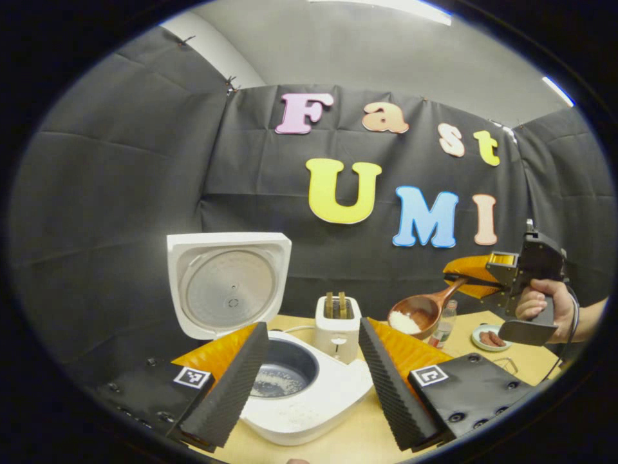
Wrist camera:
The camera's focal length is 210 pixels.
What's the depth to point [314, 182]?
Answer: approximately 93 cm
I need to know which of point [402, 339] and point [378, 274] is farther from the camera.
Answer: point [378, 274]
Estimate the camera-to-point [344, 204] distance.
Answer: approximately 94 cm
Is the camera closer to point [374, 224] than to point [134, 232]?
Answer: no
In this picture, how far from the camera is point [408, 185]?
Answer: approximately 91 cm
